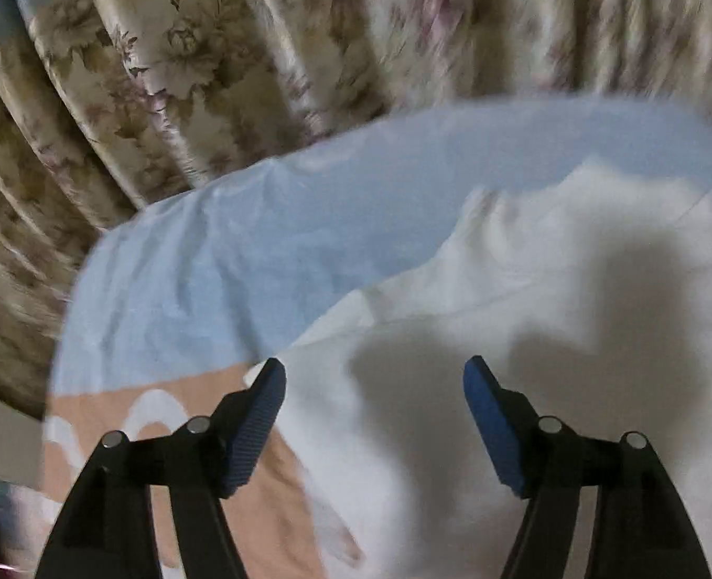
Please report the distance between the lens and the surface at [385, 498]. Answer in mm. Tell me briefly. Close to 125 millimetres.
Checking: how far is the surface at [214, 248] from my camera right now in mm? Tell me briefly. 273 millimetres or so.
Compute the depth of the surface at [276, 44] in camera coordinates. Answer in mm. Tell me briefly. Somewhere near 382 millimetres.
